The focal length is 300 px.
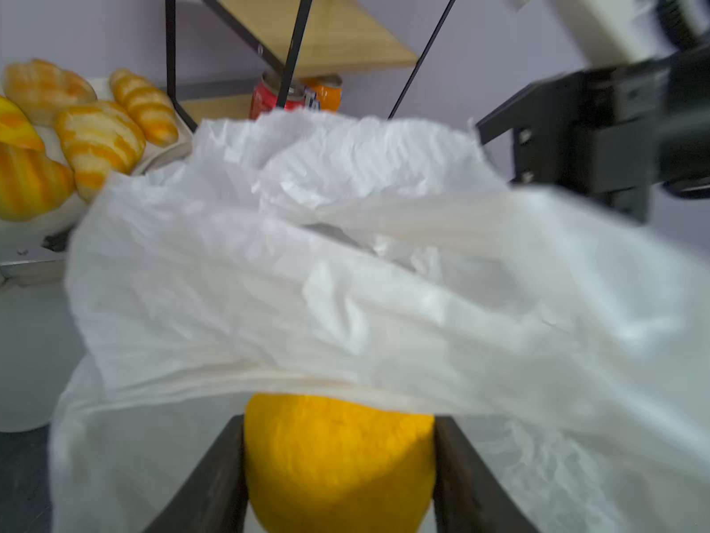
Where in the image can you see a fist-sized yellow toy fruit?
(336,465)

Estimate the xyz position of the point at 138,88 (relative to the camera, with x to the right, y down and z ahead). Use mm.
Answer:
(-288, -221, 372)

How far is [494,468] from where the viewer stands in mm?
208

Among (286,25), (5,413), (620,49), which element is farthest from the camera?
(286,25)

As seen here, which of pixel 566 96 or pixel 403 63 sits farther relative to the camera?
pixel 403 63

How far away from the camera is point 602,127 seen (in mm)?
140

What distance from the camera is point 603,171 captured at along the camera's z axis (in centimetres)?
13.9

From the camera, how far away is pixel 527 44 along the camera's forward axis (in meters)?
0.476

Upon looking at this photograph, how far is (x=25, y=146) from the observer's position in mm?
281

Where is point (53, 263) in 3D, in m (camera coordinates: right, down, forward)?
(-0.250, -0.003, 0.229)

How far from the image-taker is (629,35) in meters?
0.140

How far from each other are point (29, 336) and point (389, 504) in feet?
1.013

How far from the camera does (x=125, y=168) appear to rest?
31.9 cm

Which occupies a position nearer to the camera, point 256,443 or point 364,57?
point 256,443

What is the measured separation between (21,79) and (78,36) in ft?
0.390

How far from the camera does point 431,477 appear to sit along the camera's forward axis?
3.15 inches

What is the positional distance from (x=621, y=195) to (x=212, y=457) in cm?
18.1

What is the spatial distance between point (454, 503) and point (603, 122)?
0.158 meters
